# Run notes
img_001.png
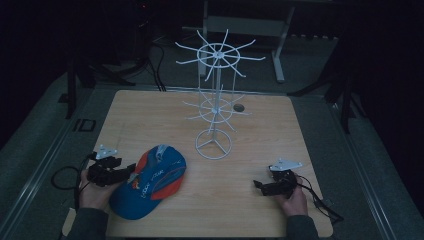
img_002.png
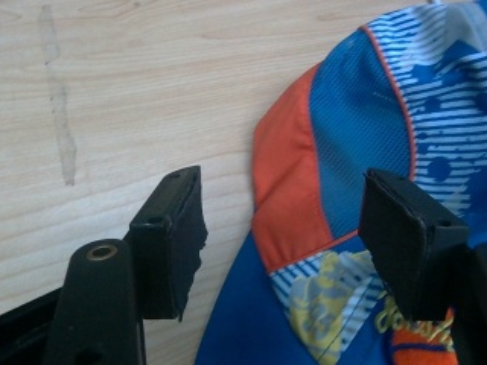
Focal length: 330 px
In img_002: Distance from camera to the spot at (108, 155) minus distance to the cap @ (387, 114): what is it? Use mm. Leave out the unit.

29

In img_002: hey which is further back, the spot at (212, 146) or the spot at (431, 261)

spot at (212, 146)

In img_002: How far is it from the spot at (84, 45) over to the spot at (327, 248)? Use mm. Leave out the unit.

205

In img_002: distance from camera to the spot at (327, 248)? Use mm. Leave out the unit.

138

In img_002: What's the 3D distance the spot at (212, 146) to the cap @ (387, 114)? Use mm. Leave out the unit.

96

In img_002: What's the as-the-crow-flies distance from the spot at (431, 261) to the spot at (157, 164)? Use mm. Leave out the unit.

149

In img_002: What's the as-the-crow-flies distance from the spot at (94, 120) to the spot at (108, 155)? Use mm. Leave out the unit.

26

